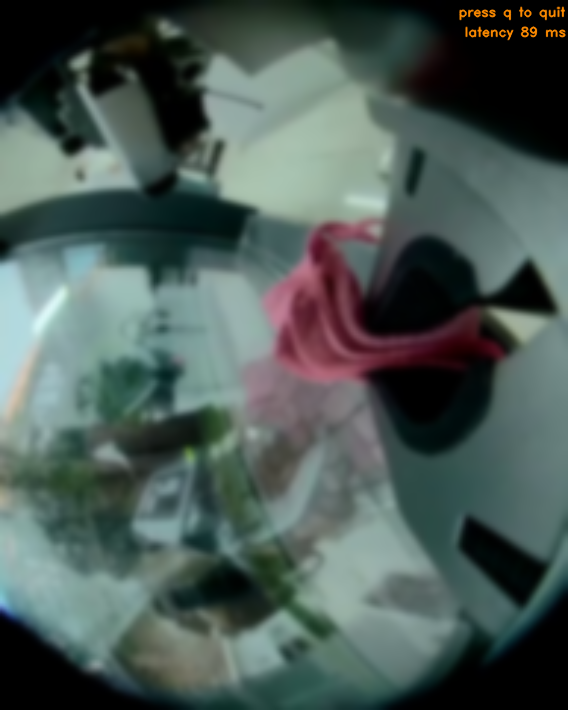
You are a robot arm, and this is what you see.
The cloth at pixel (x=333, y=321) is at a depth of 95 millimetres.
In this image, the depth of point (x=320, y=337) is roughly 98 millimetres.
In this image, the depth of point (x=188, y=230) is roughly 308 millimetres.
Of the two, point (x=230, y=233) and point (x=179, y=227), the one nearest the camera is point (x=179, y=227).
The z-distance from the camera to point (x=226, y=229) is 346 millimetres.
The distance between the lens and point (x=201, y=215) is 299 millimetres.
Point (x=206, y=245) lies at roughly 351 millimetres from the camera.
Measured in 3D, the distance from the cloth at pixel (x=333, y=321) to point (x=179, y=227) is 427 millimetres.
